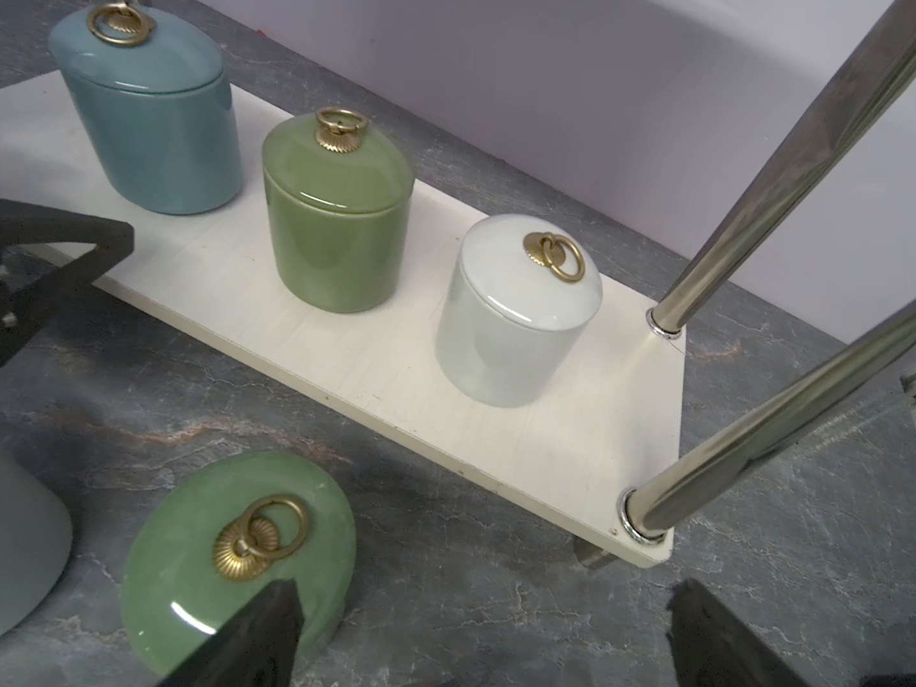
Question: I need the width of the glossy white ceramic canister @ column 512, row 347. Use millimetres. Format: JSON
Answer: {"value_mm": 67}

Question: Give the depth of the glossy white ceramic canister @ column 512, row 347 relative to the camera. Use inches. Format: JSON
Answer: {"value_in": 8}

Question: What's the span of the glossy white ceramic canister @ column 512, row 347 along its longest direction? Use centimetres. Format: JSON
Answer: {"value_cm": 10}

